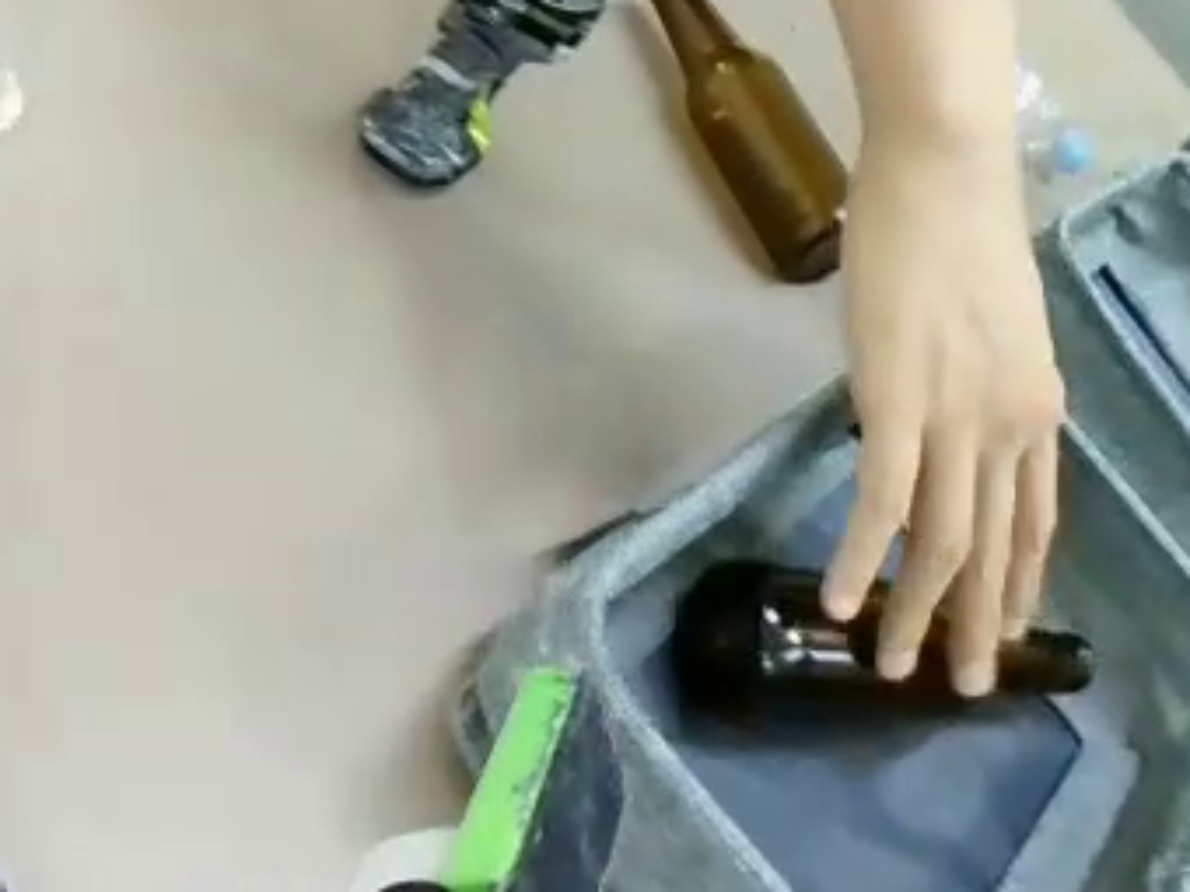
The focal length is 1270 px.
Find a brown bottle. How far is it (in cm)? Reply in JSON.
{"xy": [771, 152], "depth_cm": 61.1}
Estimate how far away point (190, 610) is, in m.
0.354
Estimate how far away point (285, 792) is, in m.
0.338
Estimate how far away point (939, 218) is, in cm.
40.2
